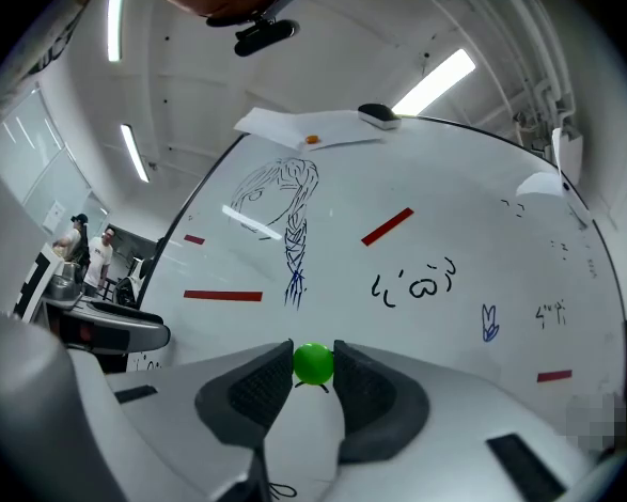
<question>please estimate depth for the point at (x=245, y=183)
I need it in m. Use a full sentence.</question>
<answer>The estimated depth of the point at (x=245, y=183) from the camera is 0.285 meters.</answer>
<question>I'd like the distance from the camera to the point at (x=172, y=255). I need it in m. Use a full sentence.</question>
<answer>The distance between the camera and the point at (x=172, y=255) comes out to 0.234 meters.</answer>
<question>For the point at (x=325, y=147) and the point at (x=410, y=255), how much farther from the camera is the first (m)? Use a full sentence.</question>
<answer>The additional distance from the camera to the point at (x=325, y=147), beyond the point at (x=410, y=255), is 0.139 meters.</answer>
